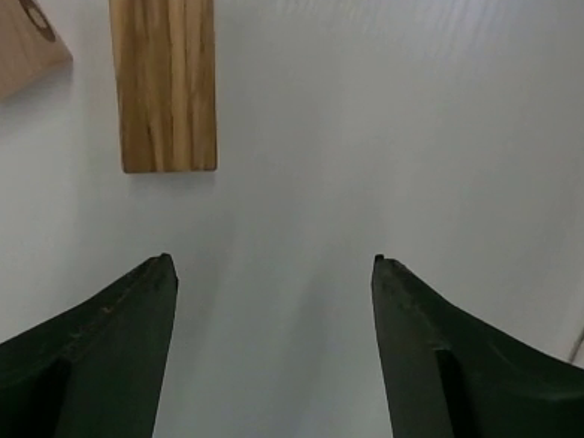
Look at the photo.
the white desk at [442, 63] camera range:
21.1 cm
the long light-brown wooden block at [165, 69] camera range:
17.2 cm
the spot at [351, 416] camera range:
25.4 cm
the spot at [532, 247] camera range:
24.0 cm
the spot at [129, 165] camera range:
18.1 cm
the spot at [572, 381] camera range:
7.1 cm
